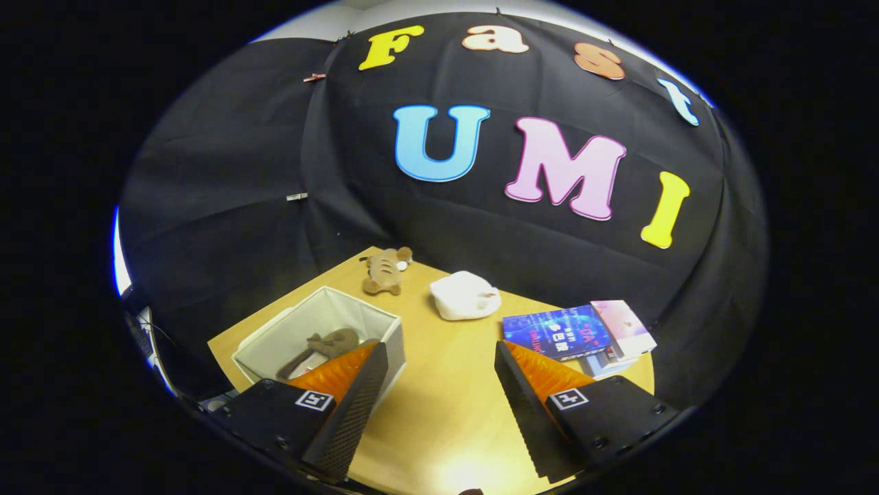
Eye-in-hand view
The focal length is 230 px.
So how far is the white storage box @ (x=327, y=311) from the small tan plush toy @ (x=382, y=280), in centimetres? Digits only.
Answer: 23.8
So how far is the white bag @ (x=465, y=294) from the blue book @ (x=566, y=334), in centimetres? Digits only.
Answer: 28.3
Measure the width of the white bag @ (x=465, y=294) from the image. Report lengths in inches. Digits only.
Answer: 6.1
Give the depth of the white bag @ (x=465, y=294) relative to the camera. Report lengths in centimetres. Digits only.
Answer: 55.6
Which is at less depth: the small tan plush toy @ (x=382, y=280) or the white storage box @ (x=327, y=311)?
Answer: white storage box
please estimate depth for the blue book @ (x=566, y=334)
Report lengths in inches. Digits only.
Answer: 18.3
